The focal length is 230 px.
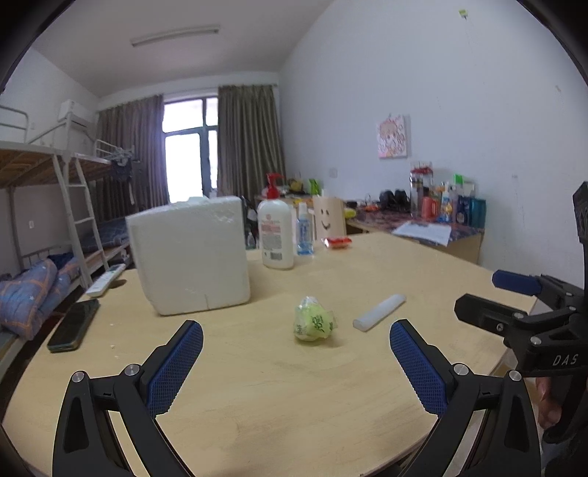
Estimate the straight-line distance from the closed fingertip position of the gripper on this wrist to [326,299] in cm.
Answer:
22.7

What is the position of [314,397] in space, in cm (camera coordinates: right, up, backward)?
(1.7, -12.8, -17.6)

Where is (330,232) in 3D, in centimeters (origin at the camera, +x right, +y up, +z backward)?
(18.5, 12.6, -119.1)

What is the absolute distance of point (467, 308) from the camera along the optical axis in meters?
0.108

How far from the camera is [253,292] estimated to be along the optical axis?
1.266 ft

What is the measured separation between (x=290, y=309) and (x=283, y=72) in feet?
13.336

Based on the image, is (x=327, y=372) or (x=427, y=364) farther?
(x=327, y=372)

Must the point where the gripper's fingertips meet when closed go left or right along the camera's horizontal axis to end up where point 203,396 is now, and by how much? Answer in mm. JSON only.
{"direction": "left", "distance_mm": 89}

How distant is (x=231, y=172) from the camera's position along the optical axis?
11.053 ft

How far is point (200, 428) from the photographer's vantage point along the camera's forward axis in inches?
5.44

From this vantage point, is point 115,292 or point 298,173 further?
point 298,173

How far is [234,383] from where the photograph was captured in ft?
0.633

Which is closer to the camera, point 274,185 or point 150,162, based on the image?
point 274,185

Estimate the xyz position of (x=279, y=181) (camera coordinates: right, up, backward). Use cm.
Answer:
(-26.5, 123.3, -362.6)

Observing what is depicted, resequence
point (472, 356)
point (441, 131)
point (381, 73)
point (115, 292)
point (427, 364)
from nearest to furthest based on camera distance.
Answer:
point (427, 364), point (472, 356), point (115, 292), point (441, 131), point (381, 73)

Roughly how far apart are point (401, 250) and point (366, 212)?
0.683 meters

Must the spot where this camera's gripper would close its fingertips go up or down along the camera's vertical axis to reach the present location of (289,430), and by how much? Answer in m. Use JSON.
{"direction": "down", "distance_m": 0.106}

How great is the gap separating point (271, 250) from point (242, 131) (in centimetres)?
354.5

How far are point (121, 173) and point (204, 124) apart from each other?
174.2 centimetres

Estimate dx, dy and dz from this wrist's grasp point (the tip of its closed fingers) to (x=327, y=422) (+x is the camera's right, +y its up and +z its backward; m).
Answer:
(0.027, -0.102, -0.018)

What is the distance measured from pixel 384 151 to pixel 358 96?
60.4 centimetres

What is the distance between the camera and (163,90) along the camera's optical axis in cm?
256.7

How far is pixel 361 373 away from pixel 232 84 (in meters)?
4.274

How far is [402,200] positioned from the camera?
4.062 feet

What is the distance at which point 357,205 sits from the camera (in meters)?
1.459

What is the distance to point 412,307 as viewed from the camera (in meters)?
0.303

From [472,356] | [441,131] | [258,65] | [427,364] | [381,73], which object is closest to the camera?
[427,364]
